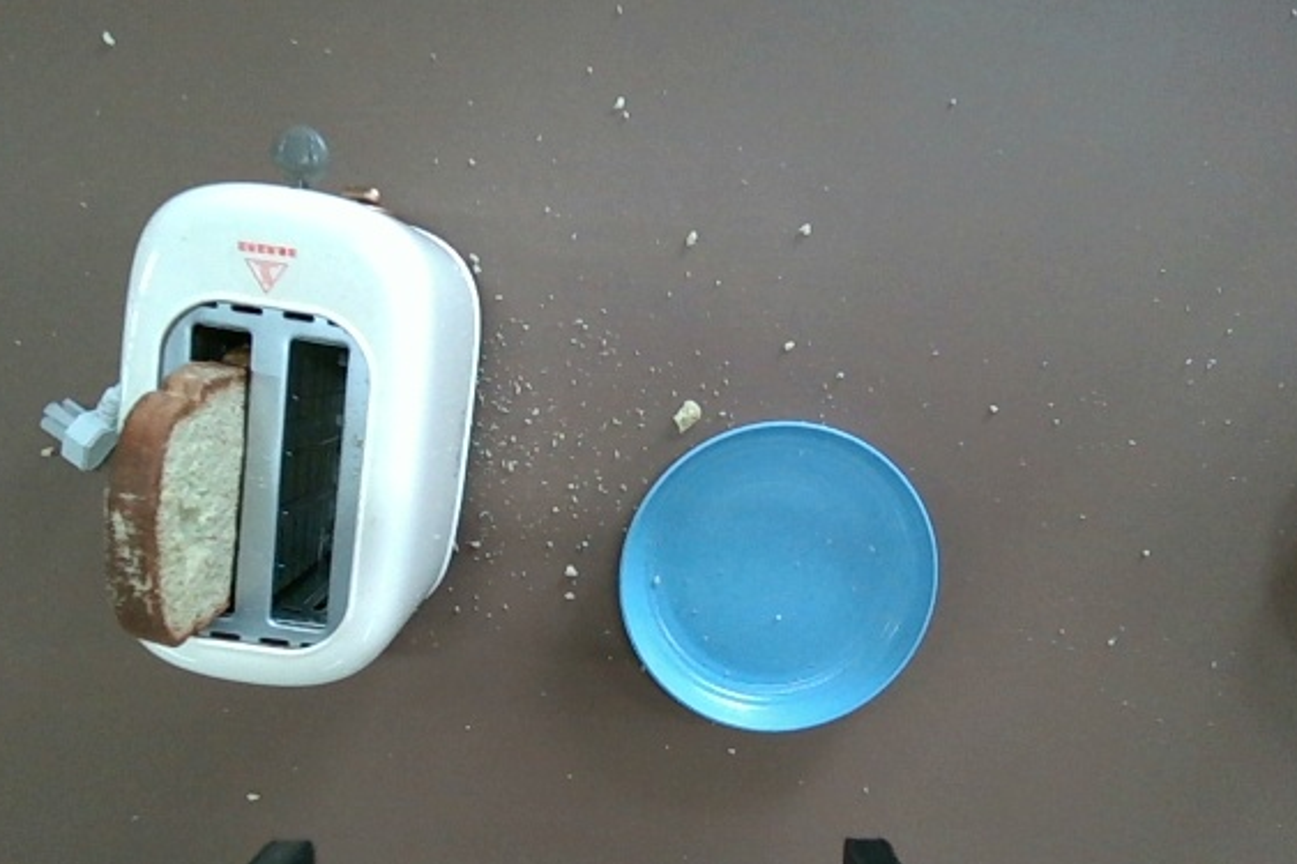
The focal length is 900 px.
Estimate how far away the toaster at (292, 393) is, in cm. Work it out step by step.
Actual size ≈ 21.7 cm
Edges: (260, 683), (316, 191)
Size in pixels = √((316 - 260)² + (683 - 191)²) = 495 px
Depth = focal length · actual size / size in pixels = 900 · 21.7 / 495 = 39.5 cm
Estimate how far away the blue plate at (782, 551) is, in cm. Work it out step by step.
Actual size ≈ 19.7 cm
Edges: (620, 576), (936, 576)
Size in pixels = 936 - 620 = 316 px
Depth = focal length · actual size / size in pixels = 900 · 19.7 / 316 = 56.1 cm
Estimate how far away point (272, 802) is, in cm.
58.9
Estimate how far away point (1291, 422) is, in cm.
56.8
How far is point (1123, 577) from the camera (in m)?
0.585
